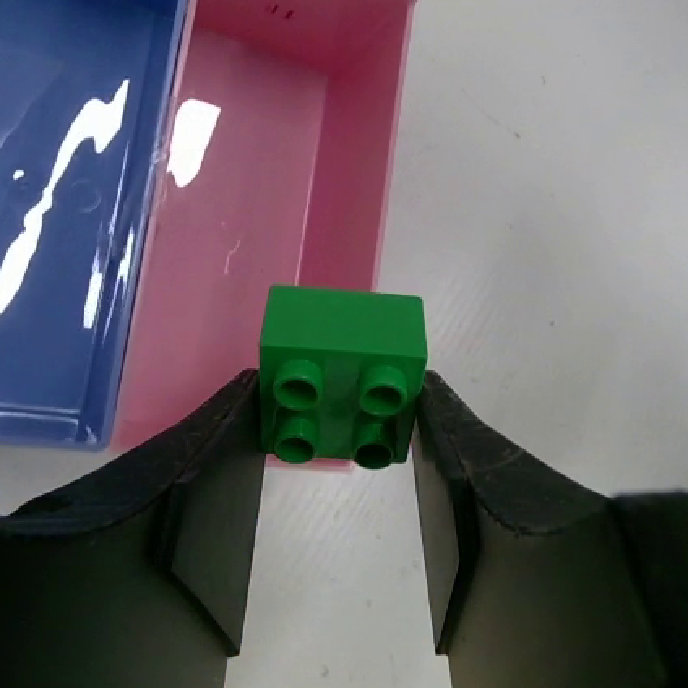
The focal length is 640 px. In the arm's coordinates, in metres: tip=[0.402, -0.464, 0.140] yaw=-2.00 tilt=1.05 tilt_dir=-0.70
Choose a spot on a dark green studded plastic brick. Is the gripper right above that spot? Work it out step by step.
Dark green studded plastic brick: pixel (344, 354)
Where the gripper would land: (336, 383)
Error right in the picture ≈ -0.011 m
Error up in the picture ≈ 0.006 m
Picture right, in the arm's axes = (cos(yaw), sin(yaw)) = (cos(-2.00), sin(-2.00)) = (-0.416, -0.909)
Picture up, in the arm's axes = (-sin(yaw), cos(yaw)) = (0.909, -0.416)
Move = error right × picture right + error up × picture up = -0.011 × (-0.416, -0.909) + 0.006 × (0.909, -0.416) = (0.010, 0.008) m
Goal = tip + move = (0.402, -0.464) + (0.010, 0.008) = (0.412, -0.456) m
Distance to move = √(0.010² + 0.008²) = 0.013 m
Lined up (within 0.02 m)? 0.013 < 0.02, so yes
